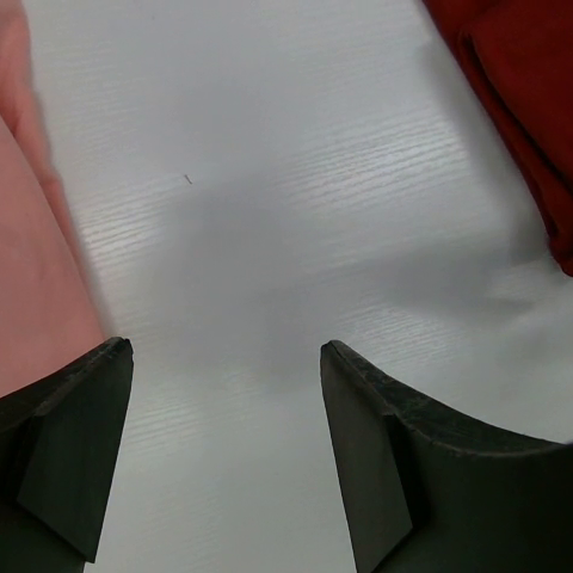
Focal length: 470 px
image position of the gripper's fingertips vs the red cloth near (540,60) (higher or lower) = lower
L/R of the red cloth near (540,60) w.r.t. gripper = right
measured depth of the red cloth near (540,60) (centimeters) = 27.1
